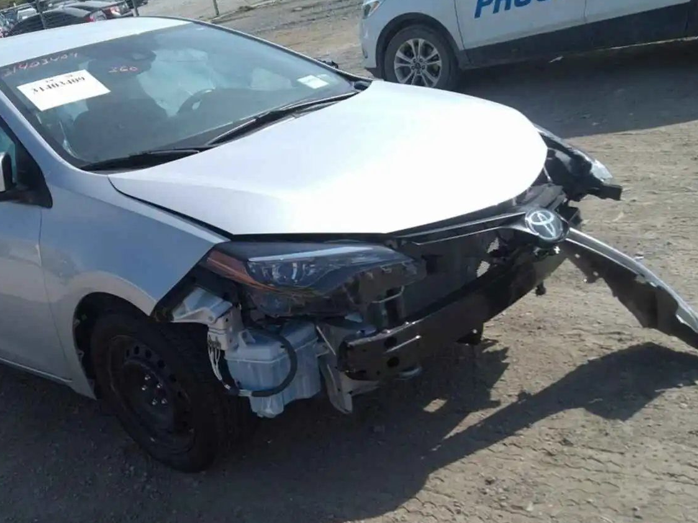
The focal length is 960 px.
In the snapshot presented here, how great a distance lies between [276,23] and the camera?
21938 mm

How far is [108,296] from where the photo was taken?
3830mm

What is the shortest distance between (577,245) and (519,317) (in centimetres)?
95

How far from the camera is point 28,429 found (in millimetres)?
4793

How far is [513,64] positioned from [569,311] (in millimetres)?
6299

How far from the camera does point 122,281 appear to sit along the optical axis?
3665 millimetres

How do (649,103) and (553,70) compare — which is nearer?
(649,103)

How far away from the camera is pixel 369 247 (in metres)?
3.42

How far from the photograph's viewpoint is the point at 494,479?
3678 mm

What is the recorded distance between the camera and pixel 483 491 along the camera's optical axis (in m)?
3.62

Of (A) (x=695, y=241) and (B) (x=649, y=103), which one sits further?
(B) (x=649, y=103)

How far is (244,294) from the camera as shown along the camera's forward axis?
3.44 metres

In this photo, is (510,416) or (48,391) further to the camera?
(48,391)

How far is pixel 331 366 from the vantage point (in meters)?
3.49

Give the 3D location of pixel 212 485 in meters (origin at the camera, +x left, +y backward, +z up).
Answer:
(0.57, -3.95, -0.94)

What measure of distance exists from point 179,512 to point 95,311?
2.99ft

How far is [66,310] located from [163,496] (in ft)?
2.92

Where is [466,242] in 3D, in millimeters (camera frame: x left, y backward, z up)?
(-431, -3625, 66)

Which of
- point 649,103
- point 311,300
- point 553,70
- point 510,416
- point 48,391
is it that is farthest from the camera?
point 553,70

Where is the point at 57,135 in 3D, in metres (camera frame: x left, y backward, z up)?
(1.28, -4.16, 0.55)

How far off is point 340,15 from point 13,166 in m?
16.2

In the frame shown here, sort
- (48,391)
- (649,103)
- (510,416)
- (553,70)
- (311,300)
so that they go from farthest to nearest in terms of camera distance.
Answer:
(553,70) → (649,103) → (48,391) → (510,416) → (311,300)

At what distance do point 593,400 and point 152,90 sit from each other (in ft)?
8.03
